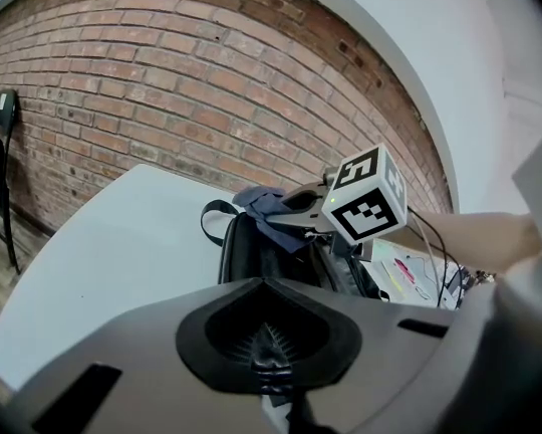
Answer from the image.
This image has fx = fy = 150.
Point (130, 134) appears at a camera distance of 33 centimetres.
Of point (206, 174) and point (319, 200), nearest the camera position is point (319, 200).
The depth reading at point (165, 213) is 31 centimetres.
